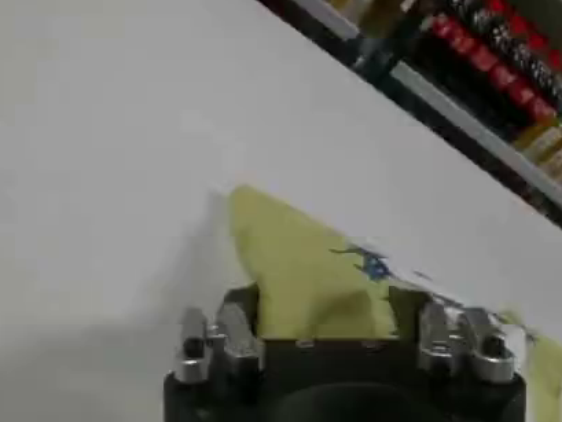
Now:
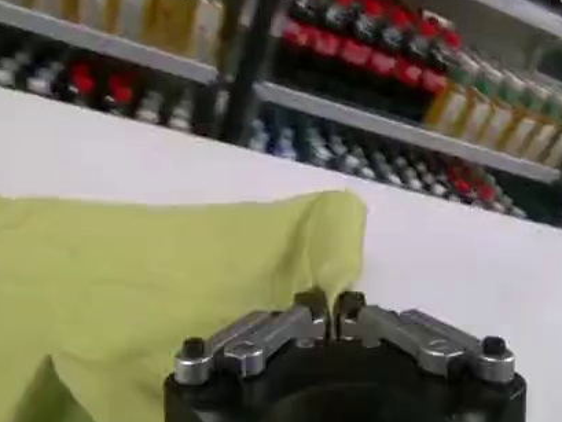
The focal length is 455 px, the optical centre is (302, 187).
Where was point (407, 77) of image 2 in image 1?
[518, 97]
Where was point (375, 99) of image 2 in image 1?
[481, 106]
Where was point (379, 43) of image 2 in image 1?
[508, 58]
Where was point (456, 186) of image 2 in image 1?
hidden
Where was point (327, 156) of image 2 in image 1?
hidden
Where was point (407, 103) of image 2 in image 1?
[508, 120]
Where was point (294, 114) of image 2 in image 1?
[397, 93]
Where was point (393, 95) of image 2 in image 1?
[499, 109]
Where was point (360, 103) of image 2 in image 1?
[467, 105]
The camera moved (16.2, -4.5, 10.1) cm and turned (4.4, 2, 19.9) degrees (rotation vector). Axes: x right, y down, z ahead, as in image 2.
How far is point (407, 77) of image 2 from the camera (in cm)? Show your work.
Match in image 1: (518, 97)
Lens distortion: small
Corrected for the turn = (518, 97) rotated by (-4.4, -2, -19.9) degrees = (460, 70)
Disparity in x = 460 − 407 = 53 px
Pixels from centre = 460 − 302 = 158 px
Depth = (focal length × move right − pixels from centre × move ahead) / disparity = (455 × 16.2 − 158 × 10.1) / 53 = (7371 − 1595.8) / 53 = 5775.2 / 53 = 109.0 cm
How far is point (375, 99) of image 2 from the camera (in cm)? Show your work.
Match in image 1: (481, 106)
Lens distortion: small
Corrected for the turn = (481, 106) rotated by (-4.4, -2, -19.9) degrees = (430, 90)
Disparity in x = 430 − 375 = 55 px
Pixels from centre = 430 − 302 = 128 px
Depth = (focal length × move right − pixels from centre × move ahead) / disparity = (455 × 16.2 − 128 × 10.1) / 55 = (7371 − 1292.8) / 55 = 6078.2 / 55 = 110.5 cm
